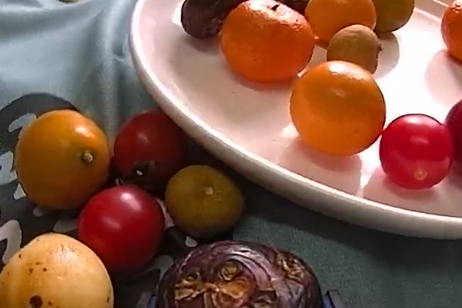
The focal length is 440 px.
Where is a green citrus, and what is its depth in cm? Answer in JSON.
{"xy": [205, 201], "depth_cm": 14.5}
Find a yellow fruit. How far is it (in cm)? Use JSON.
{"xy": [53, 306], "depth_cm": 10.7}
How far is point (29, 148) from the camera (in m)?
0.149
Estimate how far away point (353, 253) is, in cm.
14.3
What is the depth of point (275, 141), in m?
0.183
